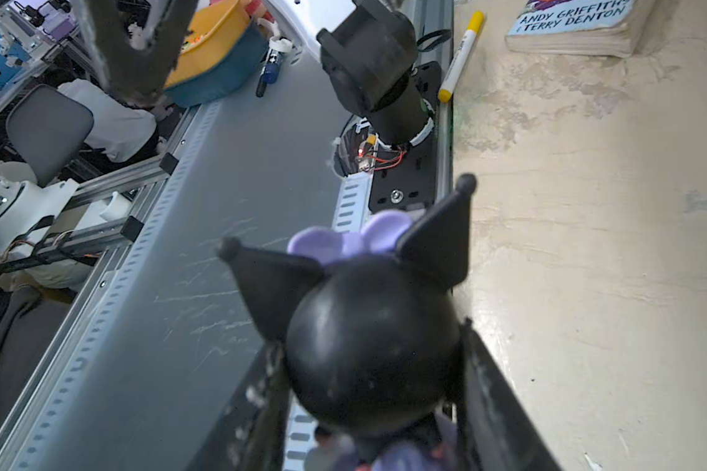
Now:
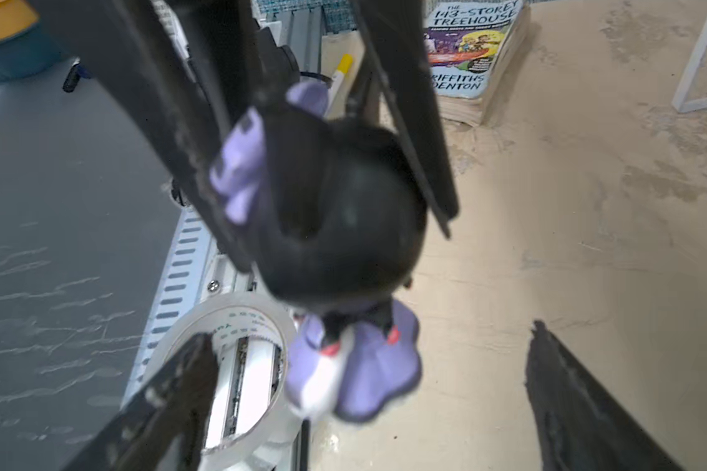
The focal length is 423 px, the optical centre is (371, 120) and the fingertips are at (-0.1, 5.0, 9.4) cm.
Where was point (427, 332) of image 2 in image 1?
[564, 282]
